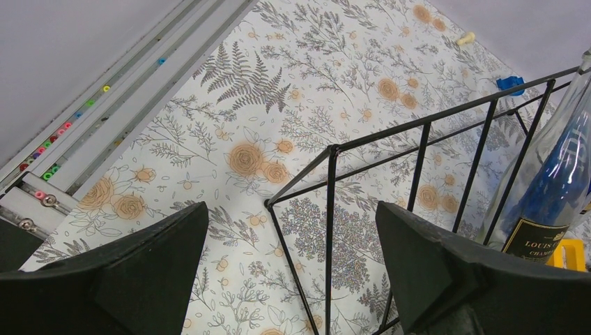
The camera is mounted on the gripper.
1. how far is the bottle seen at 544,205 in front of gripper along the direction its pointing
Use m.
0.105 m from the fingertips.
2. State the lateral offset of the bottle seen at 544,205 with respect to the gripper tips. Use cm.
About 28.3 cm to the right, I think.
